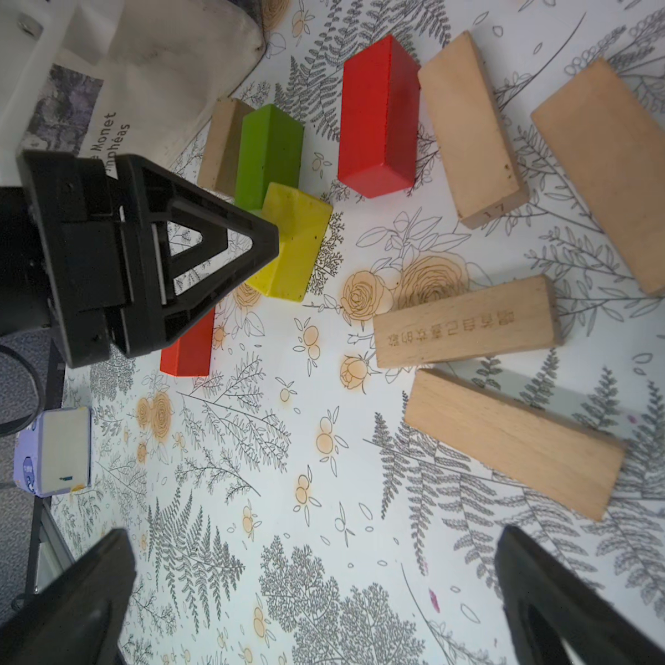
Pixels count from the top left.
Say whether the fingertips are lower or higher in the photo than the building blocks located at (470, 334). Lower
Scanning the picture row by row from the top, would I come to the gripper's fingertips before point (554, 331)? No
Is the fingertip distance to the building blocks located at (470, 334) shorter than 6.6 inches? Yes
